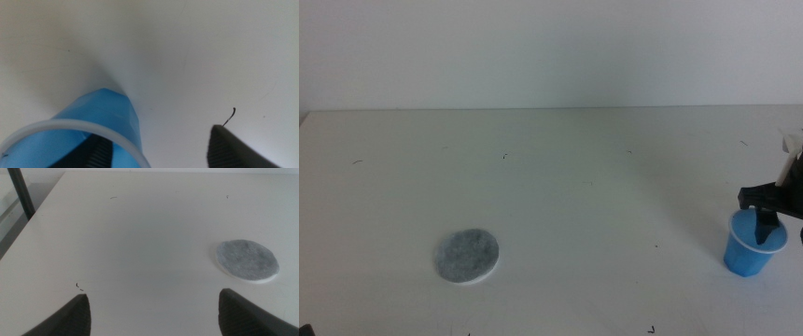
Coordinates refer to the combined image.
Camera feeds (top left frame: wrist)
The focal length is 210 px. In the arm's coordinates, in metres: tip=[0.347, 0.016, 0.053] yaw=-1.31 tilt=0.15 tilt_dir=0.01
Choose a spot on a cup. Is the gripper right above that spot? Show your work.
Cup: pixel (103, 112)
Going straight down, the gripper lands at: (155, 117)
Error right in the picture ≈ -0.033 m
Error up in the picture ≈ 0.012 m
Picture right, in the arm's axes = (cos(yaw), sin(yaw)) = (cos(-1.31), sin(-1.31)) = (0.258, -0.966)
Picture up, in the arm's axes = (-sin(yaw), cos(yaw)) = (0.966, 0.258)
Move = error right × picture right + error up × picture up = -0.033 × (0.258, -0.966) + 0.012 × (0.966, 0.258) = (0.003, 0.035) m
Goal = tip + move = (0.347, 0.016) + (0.003, 0.035) = (0.350, 0.051) m
Length of the move = √(0.003² + 0.035²) = 0.035 m
Lined up (within 0.02 m)? 0.035 ≥ 0.02, so no
